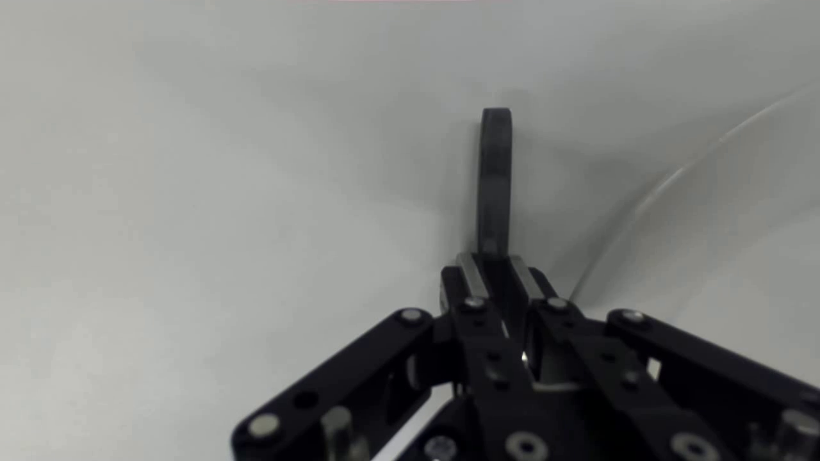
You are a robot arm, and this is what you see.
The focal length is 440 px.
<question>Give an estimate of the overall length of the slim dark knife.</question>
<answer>It measures roughly 5.3 cm.</answer>
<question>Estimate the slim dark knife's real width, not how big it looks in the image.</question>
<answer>Roughly 1.2 cm.</answer>
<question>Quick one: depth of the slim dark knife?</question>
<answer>Maybe 15.6 cm.</answer>
